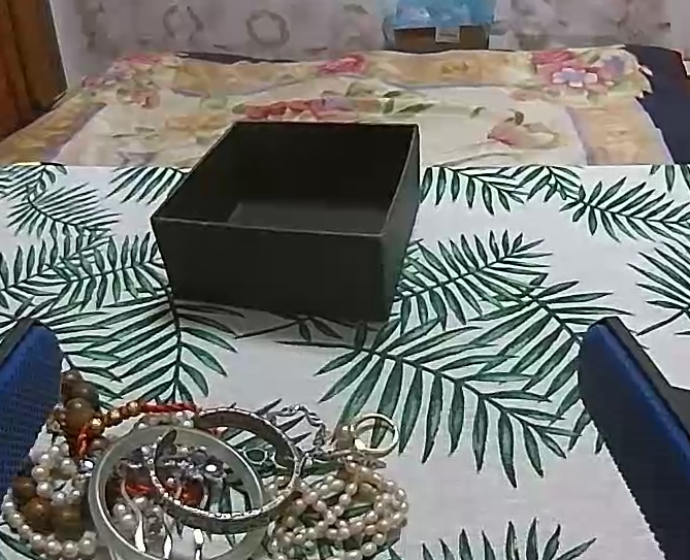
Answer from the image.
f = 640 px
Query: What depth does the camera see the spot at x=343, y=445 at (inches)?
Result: 10.8 inches.
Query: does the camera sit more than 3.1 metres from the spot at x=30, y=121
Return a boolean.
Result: False
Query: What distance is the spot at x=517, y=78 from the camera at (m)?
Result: 1.338 metres.
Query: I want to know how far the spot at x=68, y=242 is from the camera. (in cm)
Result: 42.2 centimetres.
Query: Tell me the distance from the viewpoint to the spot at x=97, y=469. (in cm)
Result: 23.2 centimetres.
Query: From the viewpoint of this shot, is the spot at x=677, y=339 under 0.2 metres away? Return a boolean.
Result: False
